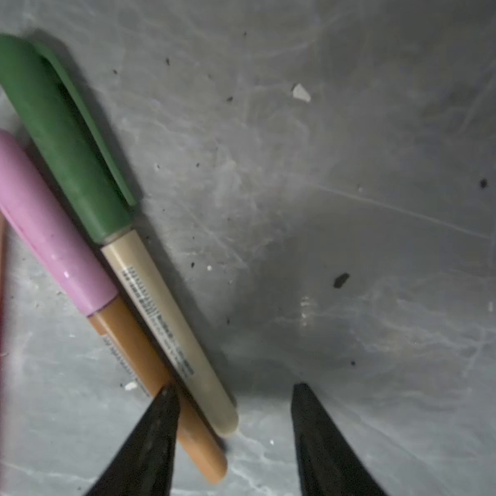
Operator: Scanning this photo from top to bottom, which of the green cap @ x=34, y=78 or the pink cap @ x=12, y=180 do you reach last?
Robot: The pink cap
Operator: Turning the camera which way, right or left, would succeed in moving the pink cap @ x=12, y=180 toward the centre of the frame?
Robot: Left
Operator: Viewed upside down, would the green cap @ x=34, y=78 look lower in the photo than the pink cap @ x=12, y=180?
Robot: Yes
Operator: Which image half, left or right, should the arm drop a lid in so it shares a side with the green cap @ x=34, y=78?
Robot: Left
